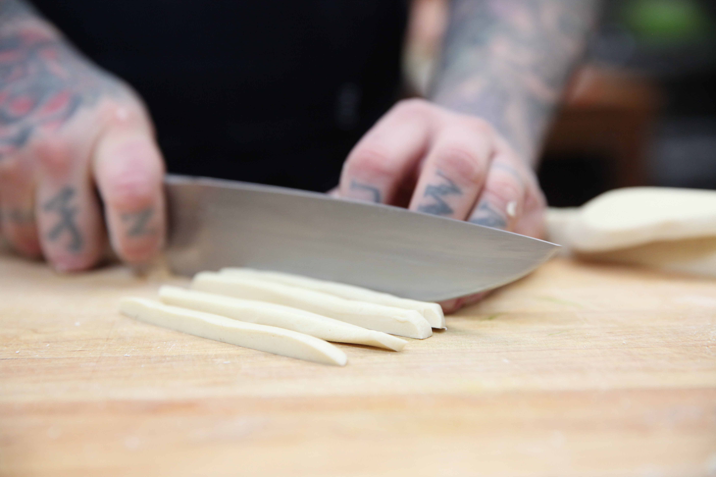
- How far is the surface at (x=480, y=185) located from the surface at (x=55, y=103)? A rough figure will do. Tell me briefly.
- Around 246 millimeters.
- How far is the chef's knife at (x=340, y=241) located from the rolled dough piece at (x=277, y=317)? A rough figure will do. Tell me briefly.
- Around 58 millimeters.
- How far is the surface at (x=233, y=409) located from the surface at (x=202, y=222)? A rough figure will do. Tell me briefly.
- Around 155 millimeters.
- What's the distance from my viewpoint to the rolled dough piece at (x=277, y=317)? A rough figure will do. Tell me briefly.
- Maybe 300 millimeters.
- Identify the one closer to the camera: the surface at (x=233, y=409) or the surface at (x=480, y=185). Tell me briefly.
- The surface at (x=233, y=409) is closest.
- Depth of the chef's knife from the viewer? A rough figure will do. Tell me briefly.
- It's about 338 millimeters away.
